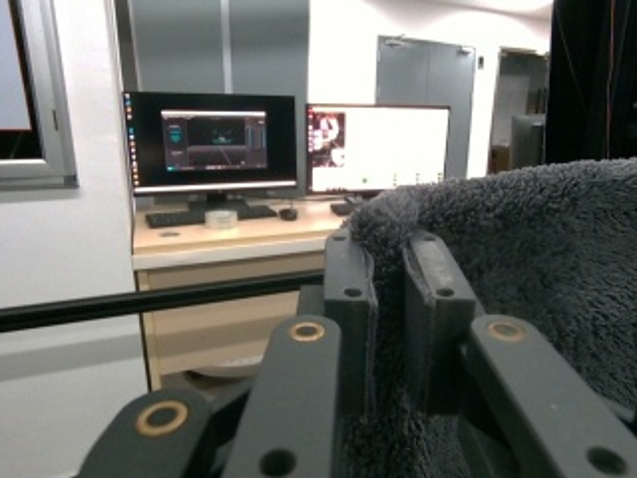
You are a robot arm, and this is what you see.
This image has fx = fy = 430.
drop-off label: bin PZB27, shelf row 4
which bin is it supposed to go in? bin PZB27
Estimate how far from the lens the desk at (231, 239) is. 51.4 inches
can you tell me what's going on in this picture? a dark gripper is at a fluffy grey cloth, with two lit monitors on a wooden desk in the background.
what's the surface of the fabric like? it has a fuzzy, shaggy pile all over.
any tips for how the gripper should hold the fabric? pinch a fold firmly between the jaws
